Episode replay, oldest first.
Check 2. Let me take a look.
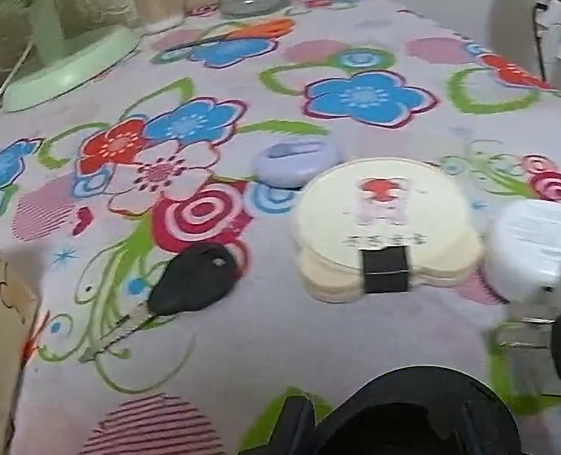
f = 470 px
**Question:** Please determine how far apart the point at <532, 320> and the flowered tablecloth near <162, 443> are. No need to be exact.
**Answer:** 5 inches.

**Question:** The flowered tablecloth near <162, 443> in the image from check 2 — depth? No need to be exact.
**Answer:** 5 inches.

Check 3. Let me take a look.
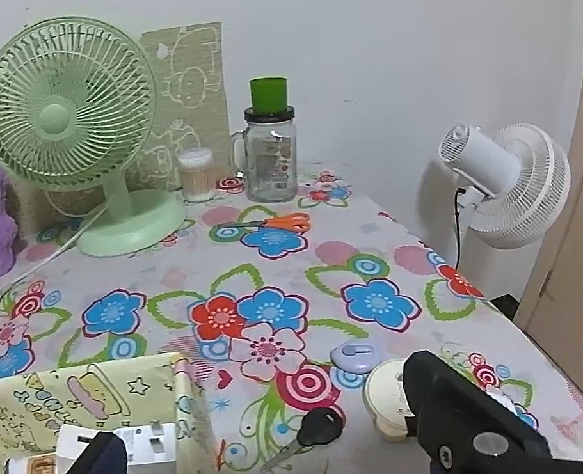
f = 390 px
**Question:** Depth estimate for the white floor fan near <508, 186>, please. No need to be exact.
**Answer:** 29 inches.

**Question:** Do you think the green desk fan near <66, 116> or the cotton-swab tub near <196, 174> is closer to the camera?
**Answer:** The green desk fan.

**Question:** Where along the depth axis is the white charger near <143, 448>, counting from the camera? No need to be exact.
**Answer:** 8 inches.

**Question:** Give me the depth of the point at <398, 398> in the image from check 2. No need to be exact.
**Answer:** 4 inches.

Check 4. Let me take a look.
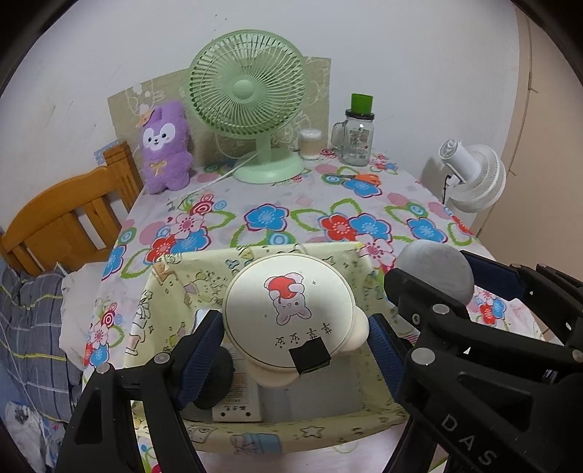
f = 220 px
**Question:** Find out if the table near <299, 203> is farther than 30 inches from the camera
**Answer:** Nope.

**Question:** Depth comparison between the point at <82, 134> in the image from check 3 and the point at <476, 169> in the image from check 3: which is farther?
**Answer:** The point at <476, 169> in the image from check 3.

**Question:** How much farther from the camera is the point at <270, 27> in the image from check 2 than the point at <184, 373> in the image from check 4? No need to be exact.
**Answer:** 15 inches.

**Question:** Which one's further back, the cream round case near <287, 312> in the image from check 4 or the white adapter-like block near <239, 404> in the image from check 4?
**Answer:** The white adapter-like block.

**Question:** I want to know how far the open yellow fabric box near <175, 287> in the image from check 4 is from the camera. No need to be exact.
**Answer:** 8 inches.

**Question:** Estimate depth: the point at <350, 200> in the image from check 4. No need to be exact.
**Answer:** 17 inches.

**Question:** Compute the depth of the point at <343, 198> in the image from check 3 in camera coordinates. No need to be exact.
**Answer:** 25 inches.

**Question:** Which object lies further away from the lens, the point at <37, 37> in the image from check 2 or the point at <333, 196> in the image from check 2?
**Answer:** The point at <37, 37> in the image from check 2.

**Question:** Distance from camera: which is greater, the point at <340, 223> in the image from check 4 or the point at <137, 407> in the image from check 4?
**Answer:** The point at <340, 223> in the image from check 4.

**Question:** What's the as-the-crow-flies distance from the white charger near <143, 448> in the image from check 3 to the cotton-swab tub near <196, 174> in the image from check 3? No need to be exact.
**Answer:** 19 inches.

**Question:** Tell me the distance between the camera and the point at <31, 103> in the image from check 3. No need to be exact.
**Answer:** 13 inches.

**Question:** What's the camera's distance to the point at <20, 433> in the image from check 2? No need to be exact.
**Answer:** 6 inches.

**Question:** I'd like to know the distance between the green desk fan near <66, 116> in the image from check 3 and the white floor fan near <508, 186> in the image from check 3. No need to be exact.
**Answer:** 30 inches.

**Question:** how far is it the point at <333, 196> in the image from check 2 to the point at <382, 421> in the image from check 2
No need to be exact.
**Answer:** 4 inches.

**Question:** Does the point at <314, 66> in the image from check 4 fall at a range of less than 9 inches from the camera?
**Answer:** Nope.

